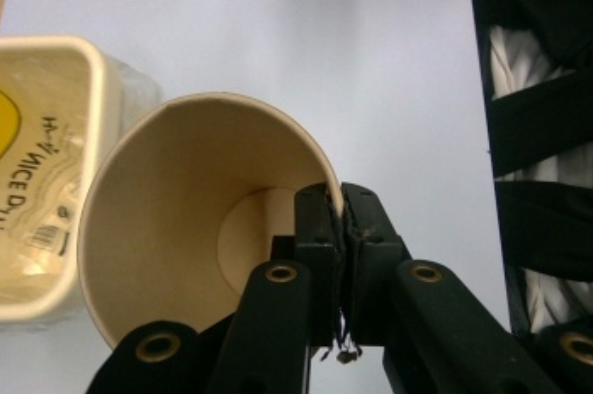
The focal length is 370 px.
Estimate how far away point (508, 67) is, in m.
0.37
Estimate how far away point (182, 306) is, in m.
0.14
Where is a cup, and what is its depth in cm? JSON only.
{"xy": [203, 174], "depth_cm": 15.2}
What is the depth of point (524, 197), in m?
0.32
